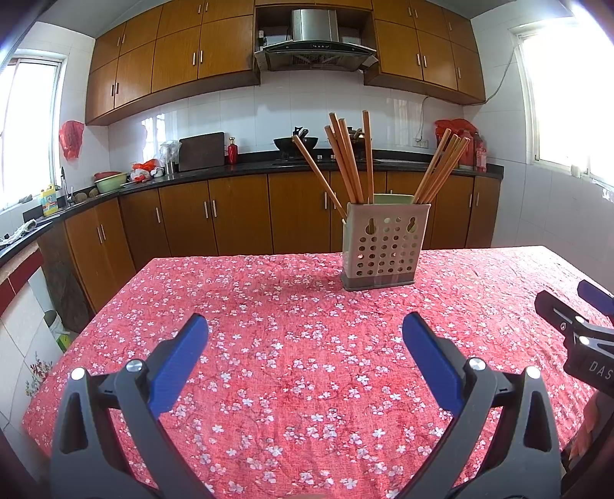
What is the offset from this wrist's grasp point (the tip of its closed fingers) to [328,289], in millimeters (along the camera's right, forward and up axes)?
(36, 246, -28)

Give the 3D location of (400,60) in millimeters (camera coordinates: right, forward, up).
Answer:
(708, 1237, 1439)

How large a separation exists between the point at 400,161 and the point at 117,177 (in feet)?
8.270

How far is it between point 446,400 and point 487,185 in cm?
208.8

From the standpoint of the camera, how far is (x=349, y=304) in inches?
13.31

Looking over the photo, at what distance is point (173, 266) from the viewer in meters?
0.452

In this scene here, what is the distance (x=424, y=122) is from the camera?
1.771 metres

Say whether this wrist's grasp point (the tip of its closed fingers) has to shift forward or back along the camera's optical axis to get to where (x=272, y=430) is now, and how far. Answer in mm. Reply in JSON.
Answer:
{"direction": "forward", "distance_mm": 32}

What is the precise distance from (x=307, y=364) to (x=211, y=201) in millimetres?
1361

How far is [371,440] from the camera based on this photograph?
0.487 feet

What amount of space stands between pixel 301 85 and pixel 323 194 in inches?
41.31

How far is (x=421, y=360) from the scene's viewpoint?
86 millimetres

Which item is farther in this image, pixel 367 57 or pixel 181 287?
pixel 367 57

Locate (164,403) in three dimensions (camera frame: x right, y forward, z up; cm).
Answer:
(-5.1, 5.9, -5.4)

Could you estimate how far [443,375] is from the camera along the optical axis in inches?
2.63

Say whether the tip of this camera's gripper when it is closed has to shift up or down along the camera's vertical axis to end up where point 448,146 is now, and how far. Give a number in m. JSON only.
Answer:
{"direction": "up", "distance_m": 0.175}

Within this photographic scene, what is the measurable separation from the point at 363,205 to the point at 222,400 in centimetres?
29.0

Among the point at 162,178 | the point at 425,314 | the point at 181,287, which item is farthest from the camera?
the point at 162,178

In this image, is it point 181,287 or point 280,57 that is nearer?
point 181,287

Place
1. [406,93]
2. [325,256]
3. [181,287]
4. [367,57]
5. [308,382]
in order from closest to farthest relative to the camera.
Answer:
[308,382], [181,287], [325,256], [367,57], [406,93]

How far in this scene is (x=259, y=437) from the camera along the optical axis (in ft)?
0.508

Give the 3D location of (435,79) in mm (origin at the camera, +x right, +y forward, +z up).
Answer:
(1031, 1296, 1369)

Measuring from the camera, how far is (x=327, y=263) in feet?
1.511

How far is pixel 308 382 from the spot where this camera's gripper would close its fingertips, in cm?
13.2

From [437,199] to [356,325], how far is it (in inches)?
61.43

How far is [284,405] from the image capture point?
189mm

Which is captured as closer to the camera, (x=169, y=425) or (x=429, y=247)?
(x=169, y=425)
